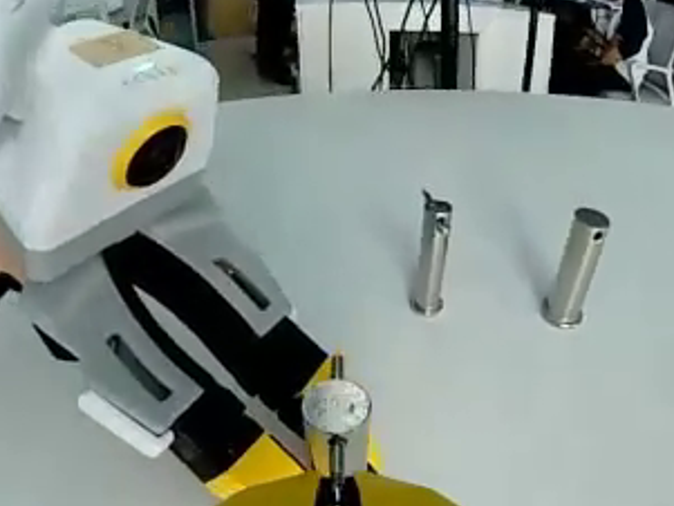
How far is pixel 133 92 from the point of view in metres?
0.105

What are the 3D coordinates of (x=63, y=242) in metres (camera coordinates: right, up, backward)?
(-0.077, 0.003, -0.119)

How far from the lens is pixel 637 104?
635 millimetres

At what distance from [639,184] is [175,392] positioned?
444mm

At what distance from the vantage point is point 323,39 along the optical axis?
199.7 cm

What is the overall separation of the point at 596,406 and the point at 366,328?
0.125 meters

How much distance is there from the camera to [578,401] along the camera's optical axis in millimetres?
199

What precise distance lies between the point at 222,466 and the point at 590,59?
8.575ft

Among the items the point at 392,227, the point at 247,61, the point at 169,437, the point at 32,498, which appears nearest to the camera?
the point at 169,437

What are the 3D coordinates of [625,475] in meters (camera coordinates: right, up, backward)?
(0.128, -0.095, -0.163)

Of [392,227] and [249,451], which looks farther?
[392,227]

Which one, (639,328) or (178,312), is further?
(639,328)

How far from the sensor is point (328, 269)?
11.32 inches

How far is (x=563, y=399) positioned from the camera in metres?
0.201

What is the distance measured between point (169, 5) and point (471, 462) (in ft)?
17.716

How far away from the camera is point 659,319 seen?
24.2 centimetres

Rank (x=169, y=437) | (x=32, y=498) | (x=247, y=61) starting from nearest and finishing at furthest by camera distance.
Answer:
(x=169, y=437) → (x=32, y=498) → (x=247, y=61)

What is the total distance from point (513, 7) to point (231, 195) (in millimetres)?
2082

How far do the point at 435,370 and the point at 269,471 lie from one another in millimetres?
109

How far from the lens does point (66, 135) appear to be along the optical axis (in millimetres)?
100

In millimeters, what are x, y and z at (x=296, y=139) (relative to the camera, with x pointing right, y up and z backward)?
(-39, 112, -461)

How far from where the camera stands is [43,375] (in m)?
0.212

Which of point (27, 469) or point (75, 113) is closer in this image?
point (75, 113)
